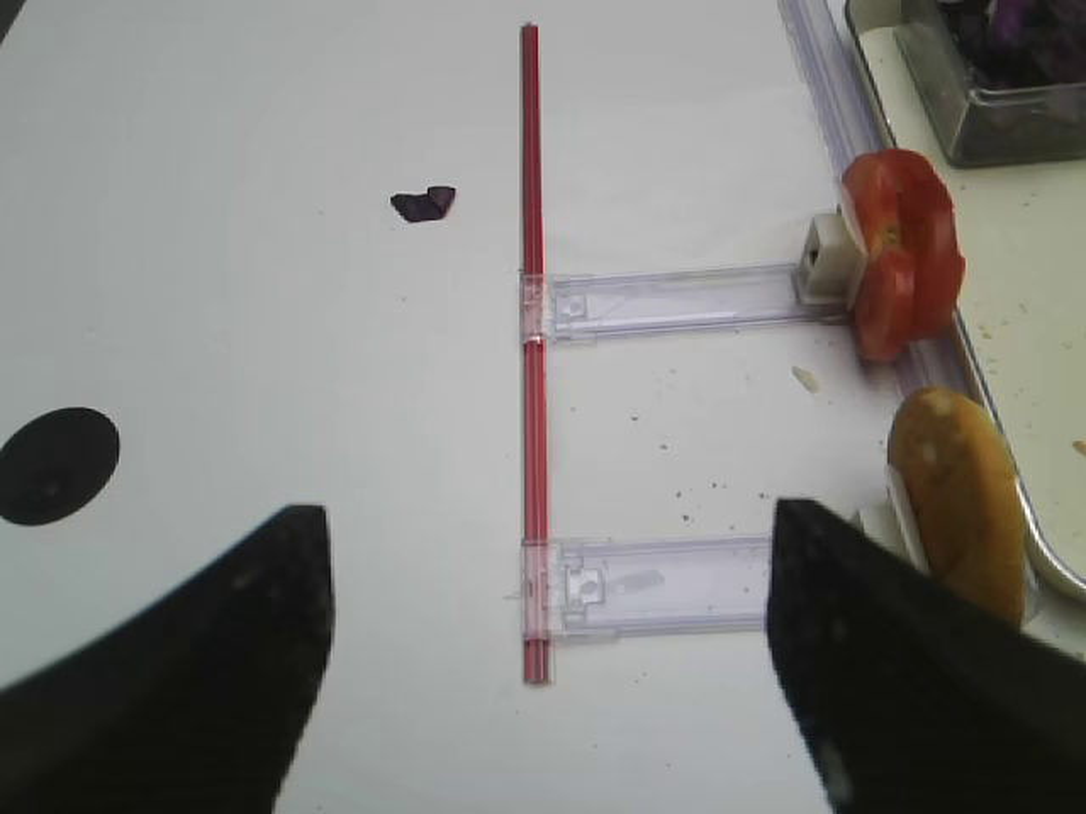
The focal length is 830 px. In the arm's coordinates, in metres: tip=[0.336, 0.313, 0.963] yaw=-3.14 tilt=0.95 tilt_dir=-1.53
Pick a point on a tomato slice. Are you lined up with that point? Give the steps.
Tomato slice: pixel (884, 301)
Where the gripper would land if it went straight down: (578, 769)
Error right in the image ≈ 0.130 m
Error up in the image ≈ 0.163 m
Image right, in the arm's axes = (cos(yaw), sin(yaw)) = (cos(-3.14), sin(-3.14)) = (-1.000, -0.002)
Image up, in the arm's axes = (-sin(yaw), cos(yaw)) = (0.002, -1.000)
Move = error right × image right + error up × image up = 0.130 × (-1.000, -0.002) + 0.163 × (0.002, -1.000) = (-0.130, -0.163) m
New position = tip + move = (0.336, 0.313) + (-0.130, -0.163) = (0.206, 0.150) m
Length of the move = √((-0.130)² + (-0.163)²) = 0.208 m
Lined up (within 0.02 m)? 0.208 ≥ 0.02, so no
